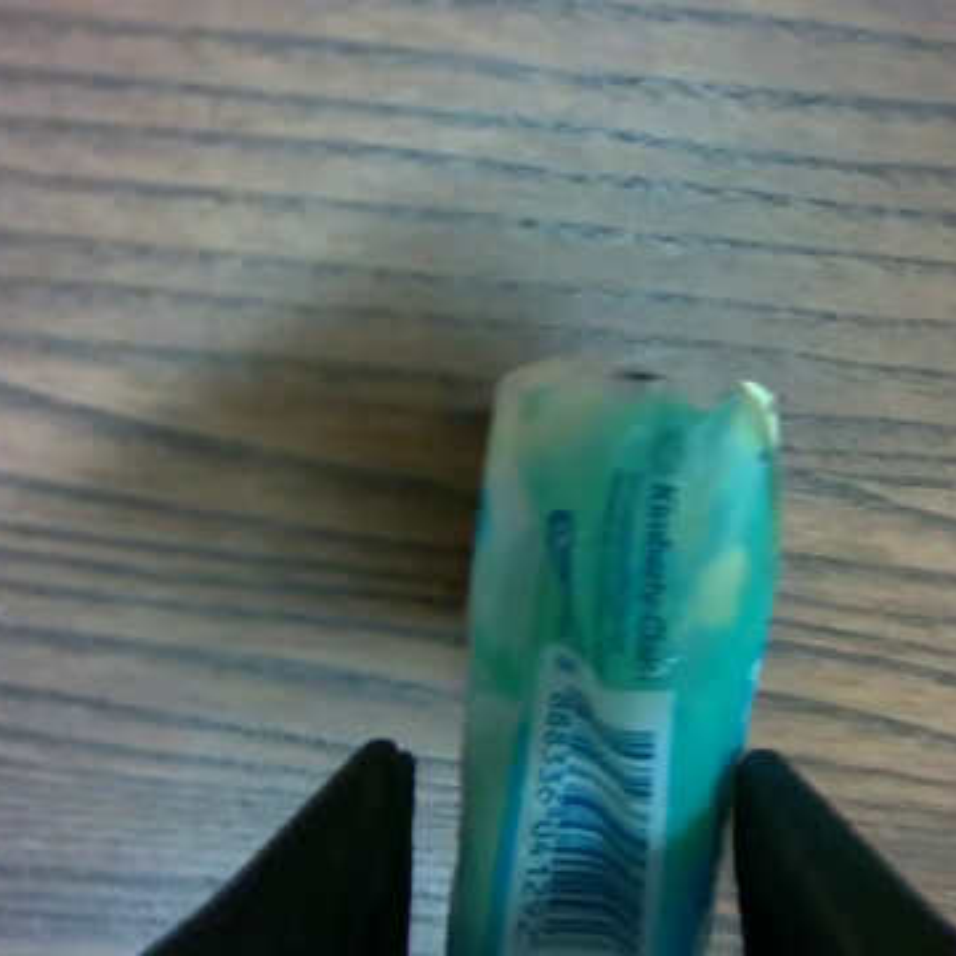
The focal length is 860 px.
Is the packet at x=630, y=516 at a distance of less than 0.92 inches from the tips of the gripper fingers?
no
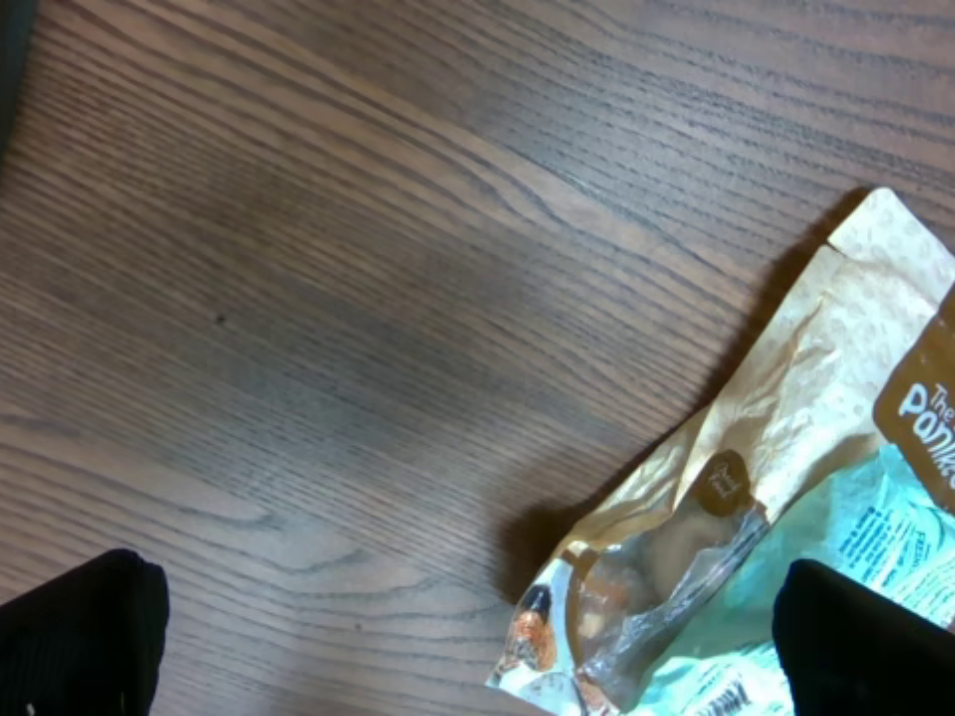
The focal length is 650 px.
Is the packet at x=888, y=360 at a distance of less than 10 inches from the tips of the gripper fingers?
yes
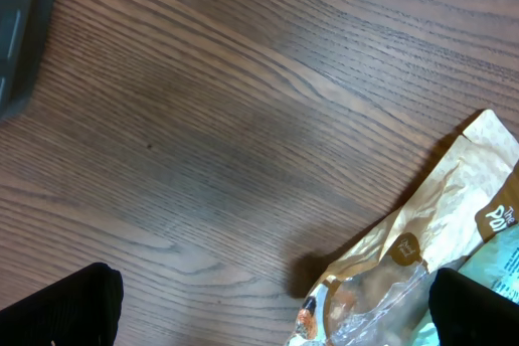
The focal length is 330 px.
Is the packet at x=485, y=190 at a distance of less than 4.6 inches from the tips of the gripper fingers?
no
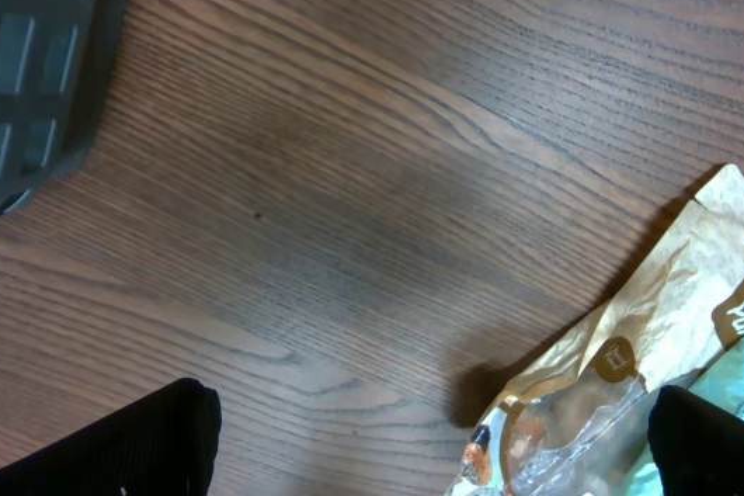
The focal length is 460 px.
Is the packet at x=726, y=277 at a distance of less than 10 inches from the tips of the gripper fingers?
yes
